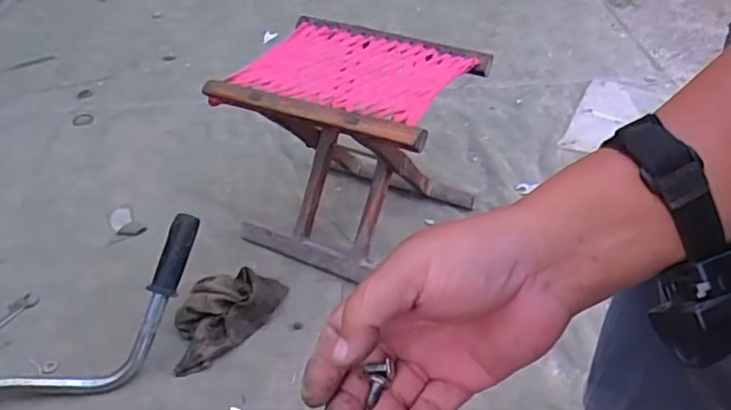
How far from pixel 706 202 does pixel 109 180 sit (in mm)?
1096

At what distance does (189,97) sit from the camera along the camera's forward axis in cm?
141.3

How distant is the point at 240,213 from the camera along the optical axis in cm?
107.5

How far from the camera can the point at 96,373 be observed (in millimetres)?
812

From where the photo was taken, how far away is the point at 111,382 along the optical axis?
2.592 ft

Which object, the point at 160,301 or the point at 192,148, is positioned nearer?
the point at 160,301

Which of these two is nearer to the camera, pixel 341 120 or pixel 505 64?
pixel 341 120

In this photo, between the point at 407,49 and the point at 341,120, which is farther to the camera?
the point at 407,49

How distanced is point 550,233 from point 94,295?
0.84m

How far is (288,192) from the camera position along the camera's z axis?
44.41 inches

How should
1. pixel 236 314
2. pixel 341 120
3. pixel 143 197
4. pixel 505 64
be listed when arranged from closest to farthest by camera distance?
pixel 341 120, pixel 236 314, pixel 143 197, pixel 505 64

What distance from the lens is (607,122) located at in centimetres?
118.9

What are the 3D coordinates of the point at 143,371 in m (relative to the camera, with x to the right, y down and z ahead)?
(-0.300, 0.226, 0.810)

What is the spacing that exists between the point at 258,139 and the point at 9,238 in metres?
0.49

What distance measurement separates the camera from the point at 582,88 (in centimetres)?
127.8

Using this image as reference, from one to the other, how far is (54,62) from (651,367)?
1.58 metres

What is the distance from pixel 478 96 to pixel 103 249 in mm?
800

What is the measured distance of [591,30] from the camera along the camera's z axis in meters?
1.45

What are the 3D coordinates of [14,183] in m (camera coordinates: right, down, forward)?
(-0.658, -0.040, 1.139)

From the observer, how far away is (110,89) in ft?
4.69

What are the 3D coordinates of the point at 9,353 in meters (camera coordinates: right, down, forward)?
(-0.502, 0.210, 0.851)

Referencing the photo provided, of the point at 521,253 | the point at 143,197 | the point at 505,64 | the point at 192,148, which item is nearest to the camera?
the point at 521,253

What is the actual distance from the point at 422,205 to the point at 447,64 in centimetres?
28.7
